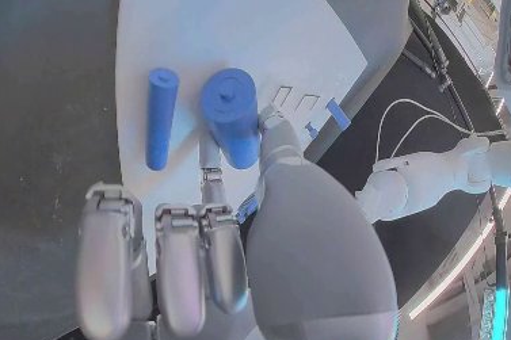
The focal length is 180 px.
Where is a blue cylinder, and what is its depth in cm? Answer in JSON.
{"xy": [163, 83], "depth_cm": 7.2}
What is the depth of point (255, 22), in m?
0.092
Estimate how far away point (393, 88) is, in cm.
55.3
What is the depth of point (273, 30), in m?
0.105
